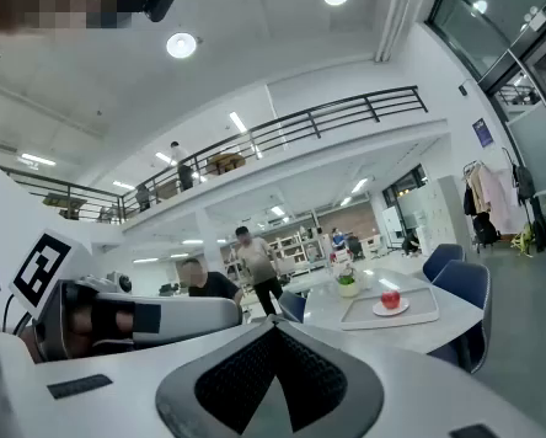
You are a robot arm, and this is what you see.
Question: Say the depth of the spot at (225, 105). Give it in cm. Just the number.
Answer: 418

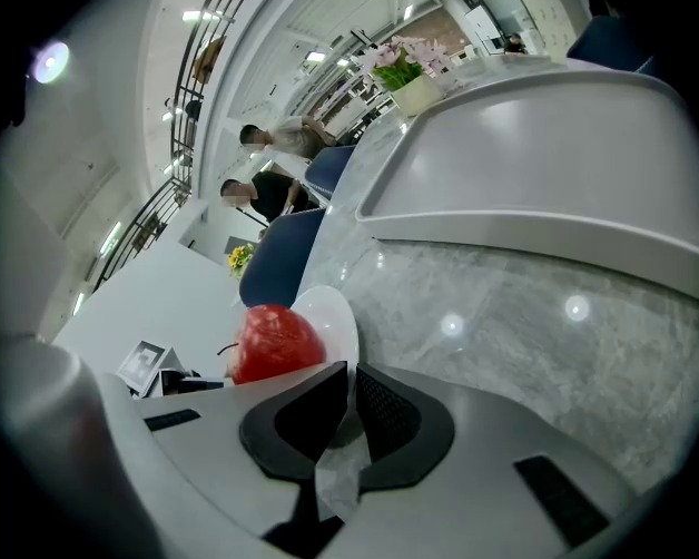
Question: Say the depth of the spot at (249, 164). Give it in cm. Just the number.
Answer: 412

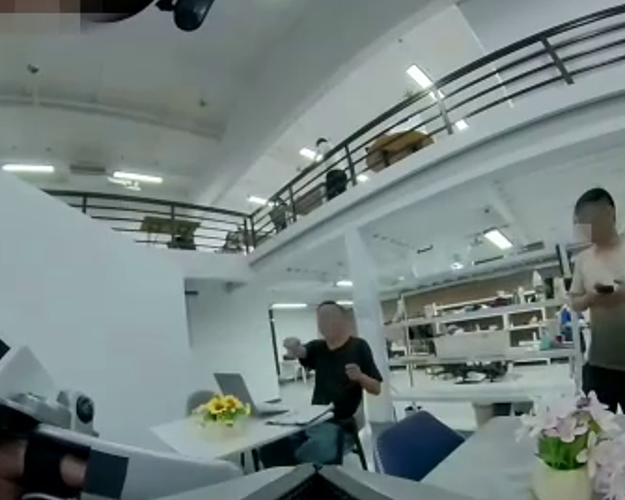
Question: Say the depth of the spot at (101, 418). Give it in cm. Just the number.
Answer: 164

